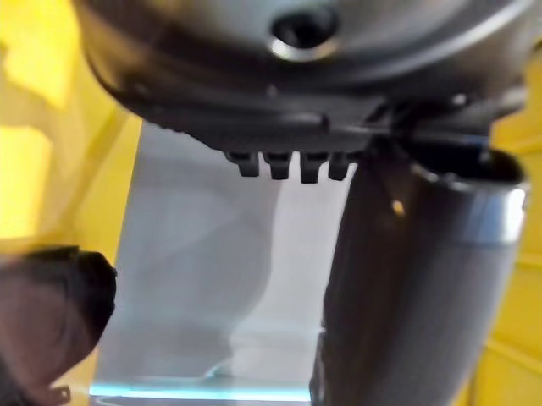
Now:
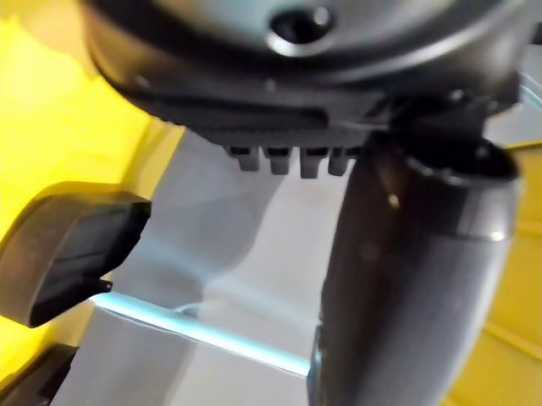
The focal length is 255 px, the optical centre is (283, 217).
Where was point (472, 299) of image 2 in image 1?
moved
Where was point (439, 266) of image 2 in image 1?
on the gripper
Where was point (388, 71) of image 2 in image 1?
on the gripper
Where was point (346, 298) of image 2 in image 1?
on the gripper
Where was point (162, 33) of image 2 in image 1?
on the gripper
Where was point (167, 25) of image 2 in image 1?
on the gripper
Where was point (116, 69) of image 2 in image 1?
on the gripper
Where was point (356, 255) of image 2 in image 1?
on the gripper
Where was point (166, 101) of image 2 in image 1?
on the gripper
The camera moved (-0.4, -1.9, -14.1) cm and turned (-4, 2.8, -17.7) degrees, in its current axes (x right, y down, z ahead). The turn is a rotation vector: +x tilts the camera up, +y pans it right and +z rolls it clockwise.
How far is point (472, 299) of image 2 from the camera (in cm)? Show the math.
In image 1: it moved, so can't triangulate
Depth: about 4.9 cm
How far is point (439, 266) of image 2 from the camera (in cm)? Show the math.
In image 1: it moves with the camera, so can't triangulate
Depth: about 4.8 cm
